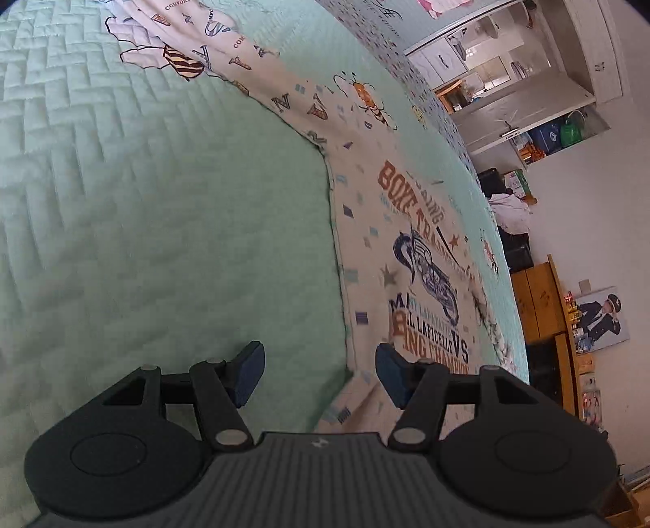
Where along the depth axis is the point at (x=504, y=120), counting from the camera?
Roughly 87.0 inches.
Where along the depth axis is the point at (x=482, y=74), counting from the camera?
Roughly 161.1 inches.
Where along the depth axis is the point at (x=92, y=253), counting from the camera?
Roughly 4.1 inches.
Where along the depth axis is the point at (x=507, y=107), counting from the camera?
Roughly 88.5 inches.
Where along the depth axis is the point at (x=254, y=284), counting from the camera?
Roughly 6.5 inches.
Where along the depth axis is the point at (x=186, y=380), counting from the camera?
Roughly 3.5 inches.
